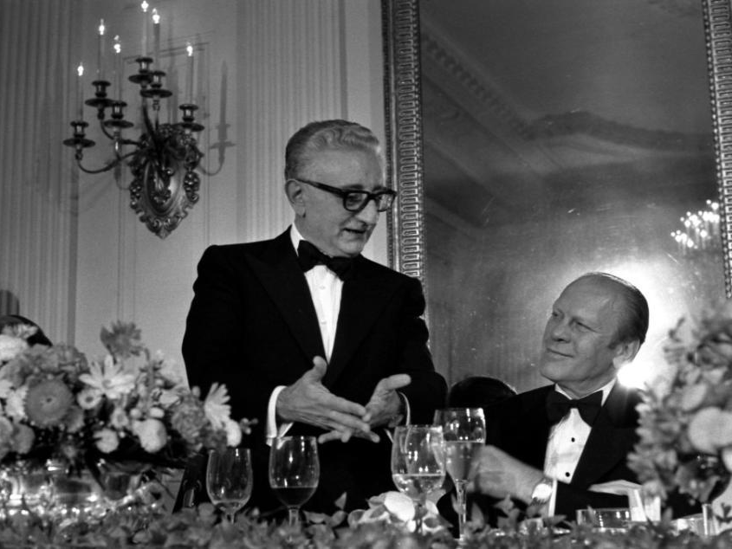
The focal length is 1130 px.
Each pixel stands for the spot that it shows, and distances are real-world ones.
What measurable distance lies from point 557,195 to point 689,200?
481 millimetres

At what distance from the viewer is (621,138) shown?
415 centimetres

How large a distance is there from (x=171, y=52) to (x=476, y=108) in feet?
4.89

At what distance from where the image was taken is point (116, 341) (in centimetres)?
172

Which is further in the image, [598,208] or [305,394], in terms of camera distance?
[598,208]

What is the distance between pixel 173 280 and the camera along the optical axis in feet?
16.0

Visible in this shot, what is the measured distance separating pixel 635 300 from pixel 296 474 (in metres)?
1.44

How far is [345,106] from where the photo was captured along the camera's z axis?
15.2 feet

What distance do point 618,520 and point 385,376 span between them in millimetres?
1065

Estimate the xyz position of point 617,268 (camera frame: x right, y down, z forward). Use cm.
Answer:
(91, -2, 410)

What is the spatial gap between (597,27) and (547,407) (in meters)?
1.94

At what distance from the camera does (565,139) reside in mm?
4231

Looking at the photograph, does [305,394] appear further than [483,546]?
Yes

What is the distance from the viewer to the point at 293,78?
4.73 metres

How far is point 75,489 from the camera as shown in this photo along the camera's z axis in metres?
1.70

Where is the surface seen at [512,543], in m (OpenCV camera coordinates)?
(0.21, 0.38, 1.58)

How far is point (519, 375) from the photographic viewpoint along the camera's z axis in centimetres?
419

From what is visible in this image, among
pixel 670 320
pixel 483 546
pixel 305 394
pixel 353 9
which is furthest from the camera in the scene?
pixel 353 9

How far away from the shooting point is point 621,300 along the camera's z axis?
3.00 m

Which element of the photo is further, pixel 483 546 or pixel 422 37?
pixel 422 37

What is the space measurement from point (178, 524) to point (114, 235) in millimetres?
3490

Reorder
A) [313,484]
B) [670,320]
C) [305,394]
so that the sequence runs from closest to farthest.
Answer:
[313,484]
[305,394]
[670,320]

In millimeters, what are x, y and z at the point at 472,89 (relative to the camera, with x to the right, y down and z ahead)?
(417, -724, 4411)
